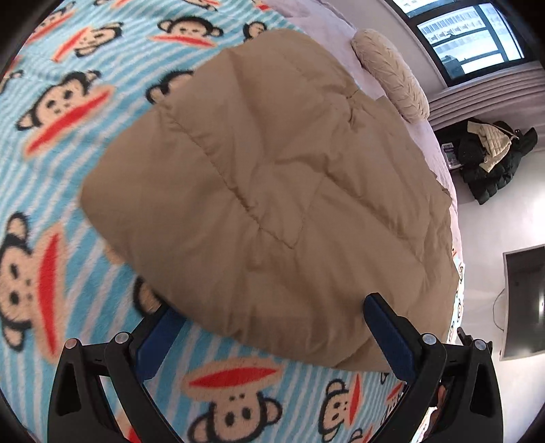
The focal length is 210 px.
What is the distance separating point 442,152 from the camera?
1208 mm

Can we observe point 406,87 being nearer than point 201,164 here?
No

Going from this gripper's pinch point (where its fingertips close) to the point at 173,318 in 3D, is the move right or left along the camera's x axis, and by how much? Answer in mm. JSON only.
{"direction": "left", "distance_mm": 49}

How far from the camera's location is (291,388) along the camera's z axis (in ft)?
0.461

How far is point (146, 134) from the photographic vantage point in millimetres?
87

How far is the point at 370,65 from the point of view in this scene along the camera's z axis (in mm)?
400

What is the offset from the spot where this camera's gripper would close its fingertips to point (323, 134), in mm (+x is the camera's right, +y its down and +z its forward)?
(37, -109, 12)

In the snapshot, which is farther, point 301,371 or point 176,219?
point 301,371

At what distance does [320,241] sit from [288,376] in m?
0.116

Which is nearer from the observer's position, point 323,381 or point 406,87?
point 323,381

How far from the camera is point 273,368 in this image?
136 mm

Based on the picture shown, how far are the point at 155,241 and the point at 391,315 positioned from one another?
4.63 inches

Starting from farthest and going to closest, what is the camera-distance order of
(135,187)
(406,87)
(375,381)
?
(406,87), (375,381), (135,187)

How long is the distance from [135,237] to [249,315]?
70 millimetres

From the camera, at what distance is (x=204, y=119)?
0.333 feet

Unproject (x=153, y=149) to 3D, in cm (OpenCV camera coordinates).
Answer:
(-6.2, -4.2, 8.8)

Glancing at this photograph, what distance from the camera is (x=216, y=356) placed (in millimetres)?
115

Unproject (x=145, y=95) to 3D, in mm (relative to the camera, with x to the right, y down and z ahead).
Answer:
(-95, -101, 108)

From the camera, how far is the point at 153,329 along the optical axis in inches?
2.70

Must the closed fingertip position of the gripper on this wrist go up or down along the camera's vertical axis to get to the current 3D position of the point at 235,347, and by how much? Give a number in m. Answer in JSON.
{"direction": "down", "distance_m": 0.043}

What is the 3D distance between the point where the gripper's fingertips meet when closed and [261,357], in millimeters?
58

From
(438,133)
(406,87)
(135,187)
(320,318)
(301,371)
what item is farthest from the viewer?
(438,133)

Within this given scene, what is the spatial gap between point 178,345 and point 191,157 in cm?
10.8

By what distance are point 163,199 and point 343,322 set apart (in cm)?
12.6

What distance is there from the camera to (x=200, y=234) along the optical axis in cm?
9.6

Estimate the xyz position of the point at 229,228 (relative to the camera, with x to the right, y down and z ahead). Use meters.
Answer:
(-0.022, -0.002, 0.103)

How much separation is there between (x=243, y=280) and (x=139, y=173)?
7.6 centimetres
